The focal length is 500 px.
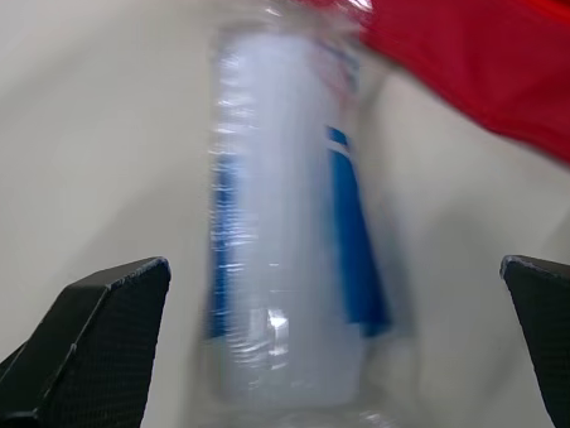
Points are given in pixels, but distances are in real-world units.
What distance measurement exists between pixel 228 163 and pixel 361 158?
3.9 centimetres

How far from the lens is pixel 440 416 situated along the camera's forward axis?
0.107 m

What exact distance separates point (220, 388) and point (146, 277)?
0.123 ft

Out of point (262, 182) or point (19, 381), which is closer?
point (19, 381)

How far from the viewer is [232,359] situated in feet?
0.372

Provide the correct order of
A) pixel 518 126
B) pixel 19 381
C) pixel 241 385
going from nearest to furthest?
pixel 19 381 → pixel 241 385 → pixel 518 126

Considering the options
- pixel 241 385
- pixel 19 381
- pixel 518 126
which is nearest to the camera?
pixel 19 381

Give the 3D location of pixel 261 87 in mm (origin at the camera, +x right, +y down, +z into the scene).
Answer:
(-6, -33, 133)

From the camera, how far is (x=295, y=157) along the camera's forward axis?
125 millimetres

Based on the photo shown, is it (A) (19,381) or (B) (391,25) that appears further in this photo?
(B) (391,25)

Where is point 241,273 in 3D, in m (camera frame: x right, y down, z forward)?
(-0.010, 0.014, 0.114)

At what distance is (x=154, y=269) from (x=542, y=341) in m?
0.072

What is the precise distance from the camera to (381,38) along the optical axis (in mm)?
155

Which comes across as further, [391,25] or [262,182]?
[391,25]

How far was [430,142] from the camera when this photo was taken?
14.4 centimetres

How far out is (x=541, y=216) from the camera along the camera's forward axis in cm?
13.3

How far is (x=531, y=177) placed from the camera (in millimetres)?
138

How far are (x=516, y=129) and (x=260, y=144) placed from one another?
0.075 m

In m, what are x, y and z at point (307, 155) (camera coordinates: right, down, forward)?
(0.006, -0.015, 0.126)

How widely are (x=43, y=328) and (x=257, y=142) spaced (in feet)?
0.240

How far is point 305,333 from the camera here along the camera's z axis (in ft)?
0.378

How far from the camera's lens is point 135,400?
0.080m

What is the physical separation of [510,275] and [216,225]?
0.066 meters
